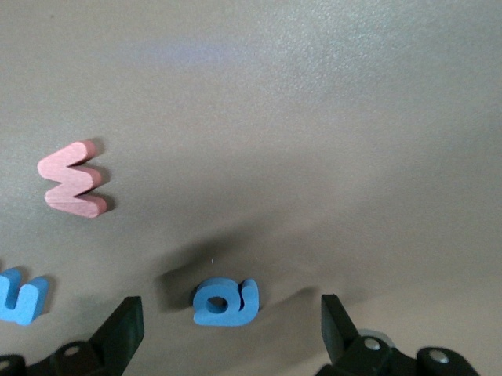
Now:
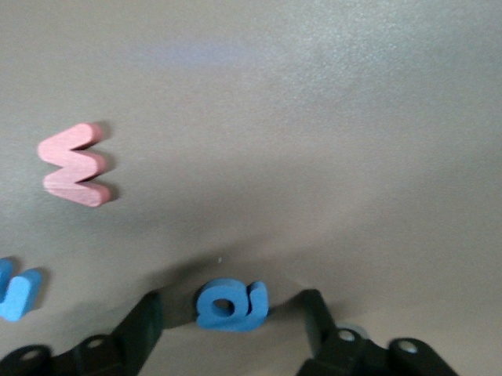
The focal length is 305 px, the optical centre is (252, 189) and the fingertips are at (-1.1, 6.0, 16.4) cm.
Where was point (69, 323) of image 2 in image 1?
[76, 324]
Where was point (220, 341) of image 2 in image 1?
[217, 335]
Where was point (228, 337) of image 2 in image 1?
[224, 331]
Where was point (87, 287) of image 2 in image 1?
[91, 290]
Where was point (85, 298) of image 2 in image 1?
[90, 301]
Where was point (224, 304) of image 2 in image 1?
[218, 301]
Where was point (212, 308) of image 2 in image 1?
[207, 305]
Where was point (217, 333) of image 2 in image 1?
[215, 327]
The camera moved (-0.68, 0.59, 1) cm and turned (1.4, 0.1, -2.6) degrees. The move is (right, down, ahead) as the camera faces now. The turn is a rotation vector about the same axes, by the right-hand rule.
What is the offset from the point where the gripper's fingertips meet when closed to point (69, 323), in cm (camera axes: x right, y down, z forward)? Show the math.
Same point in image 1: (76, 324)
Lens distortion: small
With the camera's turn undone = (76, 324) rotated by (-1.4, -0.1, 2.6) degrees = (67, 325)
Disparity in x = 67 - 69 = -2 px, too small to triangulate
Estimated depth: about 14.9 cm
Right of the camera: about -9.1 cm
Down from the camera: about 6.6 cm
Offset = (right, down, depth) - fingertips = (-9.1, 6.6, 14.9) - (-1.1, 6.0, 16.4) = (-8.0, 0.6, -1.5) cm
If I closed now, would that point be between the fingertips? no
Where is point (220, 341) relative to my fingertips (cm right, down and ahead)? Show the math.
Same point in image 1: (217, 335)
Lens distortion: small, but the shift is too small to rely on once the turn is undone
Estimated depth: about 15.2 cm
Right of the camera = (x - centre x) * depth / focal length = (220 - 252) * 15.2 / 305 = -1.6 cm
Down from the camera = (y - centre y) * depth / focal length = (341 - 189) * 15.2 / 305 = 7.6 cm
Offset = (right, down, depth) - fingertips = (-1.6, 7.6, 15.2) - (-1.1, 6.0, 16.4) = (-0.5, 1.6, -1.2) cm
If I closed now, would that point be between the fingertips? maybe
